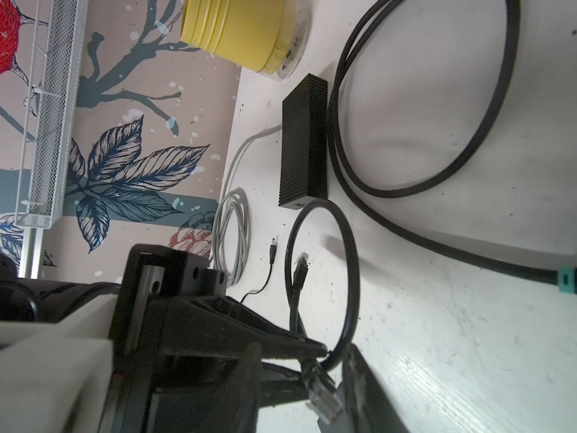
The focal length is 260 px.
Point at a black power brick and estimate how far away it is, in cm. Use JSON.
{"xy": [303, 170], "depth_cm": 28.4}
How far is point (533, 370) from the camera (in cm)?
12.8
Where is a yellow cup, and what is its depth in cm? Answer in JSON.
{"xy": [243, 22], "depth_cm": 32.6}
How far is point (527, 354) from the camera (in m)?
0.13
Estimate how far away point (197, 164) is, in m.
0.70
